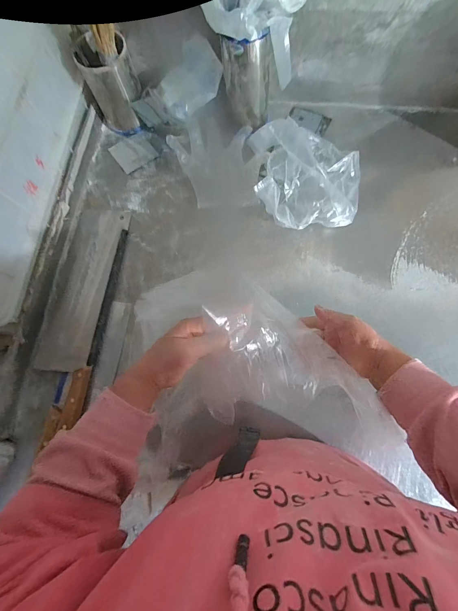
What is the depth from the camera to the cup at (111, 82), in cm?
64.9
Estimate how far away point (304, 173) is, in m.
0.54
